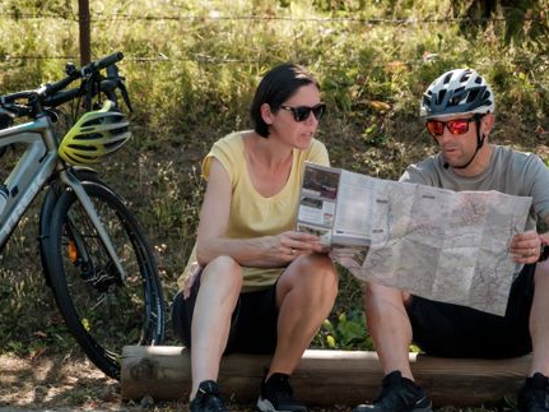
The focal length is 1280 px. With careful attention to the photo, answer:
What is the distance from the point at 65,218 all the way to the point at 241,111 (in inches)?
103

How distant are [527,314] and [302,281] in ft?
3.33

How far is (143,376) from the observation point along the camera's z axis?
576cm

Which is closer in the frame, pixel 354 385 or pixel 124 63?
pixel 354 385

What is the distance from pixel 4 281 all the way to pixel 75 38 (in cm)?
266

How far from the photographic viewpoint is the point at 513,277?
5.53 m

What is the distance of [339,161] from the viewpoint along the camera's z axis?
27.0 ft

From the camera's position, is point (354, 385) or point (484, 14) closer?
point (354, 385)

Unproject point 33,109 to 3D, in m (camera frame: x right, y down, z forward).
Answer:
(-1.17, -0.47, 6.22)

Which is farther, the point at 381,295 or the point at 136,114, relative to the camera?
the point at 136,114

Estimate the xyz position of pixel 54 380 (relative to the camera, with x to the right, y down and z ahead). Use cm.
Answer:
(-109, 87, 637)

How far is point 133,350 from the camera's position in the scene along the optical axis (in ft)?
19.1

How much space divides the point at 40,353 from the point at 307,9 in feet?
14.9

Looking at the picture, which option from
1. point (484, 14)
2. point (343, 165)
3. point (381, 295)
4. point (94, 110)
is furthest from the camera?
point (484, 14)

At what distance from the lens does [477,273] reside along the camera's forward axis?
521cm

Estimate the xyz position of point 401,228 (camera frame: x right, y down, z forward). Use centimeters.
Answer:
(52, 9, 520)

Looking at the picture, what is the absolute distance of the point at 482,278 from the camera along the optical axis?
205 inches

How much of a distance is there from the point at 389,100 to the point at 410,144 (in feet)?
1.60

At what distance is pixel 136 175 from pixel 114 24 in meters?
1.95

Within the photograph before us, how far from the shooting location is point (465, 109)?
5.47 meters

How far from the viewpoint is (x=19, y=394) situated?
6150 mm

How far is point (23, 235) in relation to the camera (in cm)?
757

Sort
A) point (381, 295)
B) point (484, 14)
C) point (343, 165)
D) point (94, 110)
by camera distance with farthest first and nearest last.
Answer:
1. point (484, 14)
2. point (343, 165)
3. point (94, 110)
4. point (381, 295)
